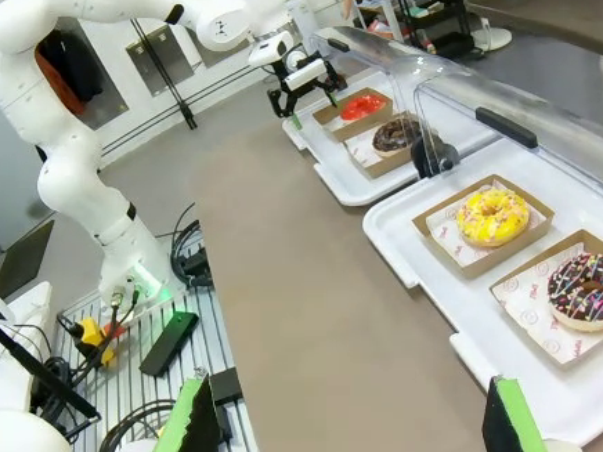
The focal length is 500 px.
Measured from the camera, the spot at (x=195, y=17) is 34.1 in away.
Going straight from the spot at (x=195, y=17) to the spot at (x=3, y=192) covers 148.6 in.
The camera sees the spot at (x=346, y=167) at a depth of 35.2 in.
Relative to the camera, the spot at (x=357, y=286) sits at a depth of 26.0 in.
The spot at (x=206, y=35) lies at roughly 34.1 in from the camera.
